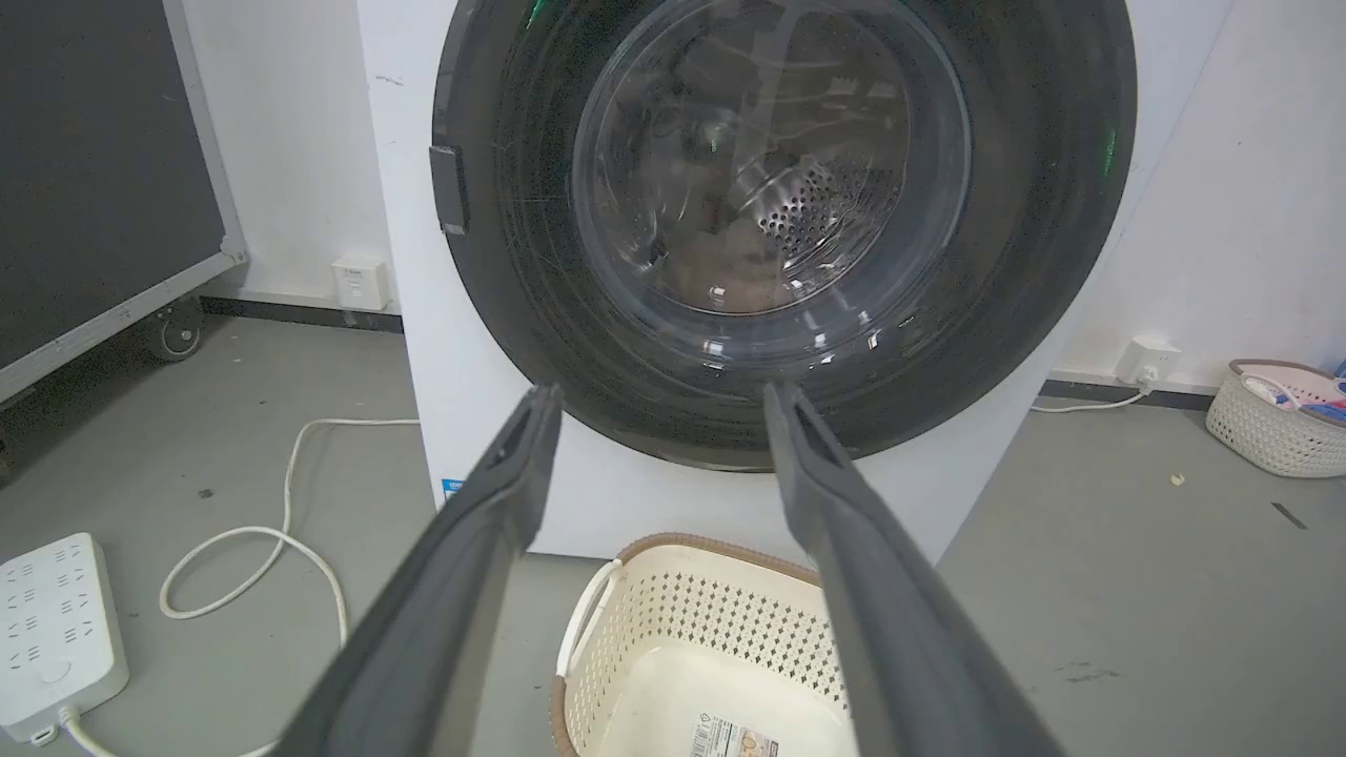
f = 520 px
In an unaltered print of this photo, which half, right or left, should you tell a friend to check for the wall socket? right
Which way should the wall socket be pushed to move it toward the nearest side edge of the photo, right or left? right
